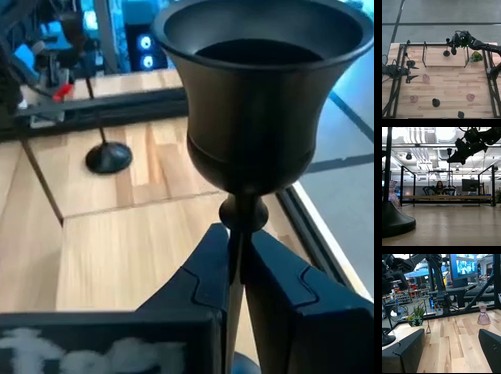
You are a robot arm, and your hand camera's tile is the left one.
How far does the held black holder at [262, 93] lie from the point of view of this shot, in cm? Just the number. 6.4
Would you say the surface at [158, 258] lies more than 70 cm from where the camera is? no
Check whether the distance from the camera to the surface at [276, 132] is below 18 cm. yes
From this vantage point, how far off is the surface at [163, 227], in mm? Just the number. 354
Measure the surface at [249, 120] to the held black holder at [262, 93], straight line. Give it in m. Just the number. 0.007
